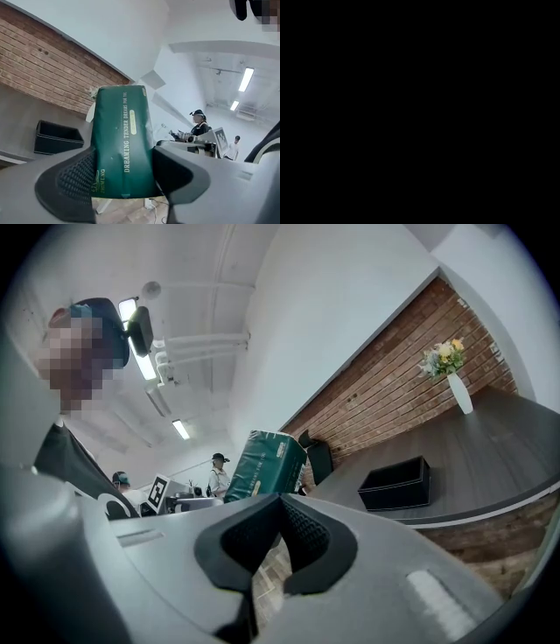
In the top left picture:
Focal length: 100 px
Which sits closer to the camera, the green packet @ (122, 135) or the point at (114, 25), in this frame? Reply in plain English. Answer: Comparing how far the green packet @ (122, 135) and the point at (114, 25) are from the camera, the nearer is the green packet @ (122, 135).
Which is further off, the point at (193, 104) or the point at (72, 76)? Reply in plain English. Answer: Checking the point at (193, 104) against the point at (72, 76), the farther from the camera turns out to be the point at (193, 104).
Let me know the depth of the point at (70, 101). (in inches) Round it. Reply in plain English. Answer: In this image, the depth of the point at (70, 101) is roughly 35 inches.
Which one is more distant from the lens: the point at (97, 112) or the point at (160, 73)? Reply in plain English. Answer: Comparing the point at (97, 112) with the point at (160, 73), the object at greater depth is the point at (160, 73).
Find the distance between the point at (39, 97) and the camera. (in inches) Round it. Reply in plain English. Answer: From where the picture was taken, the point at (39, 97) is about 26 inches away.
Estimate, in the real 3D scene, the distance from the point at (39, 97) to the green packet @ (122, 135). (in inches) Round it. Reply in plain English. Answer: Measured in 3D, the distance from the point at (39, 97) to the green packet @ (122, 135) is 42 inches.
